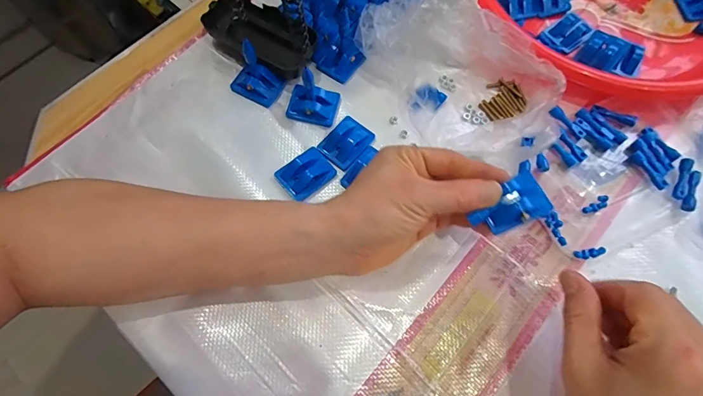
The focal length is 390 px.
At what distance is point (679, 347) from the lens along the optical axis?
7.37 inches

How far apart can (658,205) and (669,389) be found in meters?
0.199

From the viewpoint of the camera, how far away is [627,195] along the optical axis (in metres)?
0.335

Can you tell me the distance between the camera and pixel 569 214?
12.80 inches

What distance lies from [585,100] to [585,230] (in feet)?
0.435

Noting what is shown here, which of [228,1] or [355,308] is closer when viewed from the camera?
[355,308]

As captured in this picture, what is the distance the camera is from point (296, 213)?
26.9 centimetres

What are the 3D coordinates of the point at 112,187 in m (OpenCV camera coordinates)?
(-0.166, -0.007, 0.273)

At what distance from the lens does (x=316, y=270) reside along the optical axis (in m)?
0.278

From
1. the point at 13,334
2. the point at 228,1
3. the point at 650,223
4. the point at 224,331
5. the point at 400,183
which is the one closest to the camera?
the point at 400,183

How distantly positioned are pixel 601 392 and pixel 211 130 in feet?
1.106

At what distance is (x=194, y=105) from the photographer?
1.185 ft

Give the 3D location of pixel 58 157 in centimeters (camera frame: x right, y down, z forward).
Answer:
(-26.0, -3.6, 34.6)

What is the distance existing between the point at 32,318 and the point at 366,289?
48.29 inches

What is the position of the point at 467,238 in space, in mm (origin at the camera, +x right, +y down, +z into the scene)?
(95, 34, 322)

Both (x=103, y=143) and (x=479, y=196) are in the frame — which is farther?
(x=103, y=143)

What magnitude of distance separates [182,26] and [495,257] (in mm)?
368

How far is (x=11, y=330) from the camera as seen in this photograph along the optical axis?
1.065 meters

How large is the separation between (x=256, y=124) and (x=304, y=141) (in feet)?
0.151

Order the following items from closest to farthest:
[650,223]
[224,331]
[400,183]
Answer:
[400,183] < [224,331] < [650,223]

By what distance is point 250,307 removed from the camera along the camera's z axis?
0.984ft

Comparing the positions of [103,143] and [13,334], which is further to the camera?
[13,334]

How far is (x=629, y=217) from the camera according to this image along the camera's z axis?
0.328 m
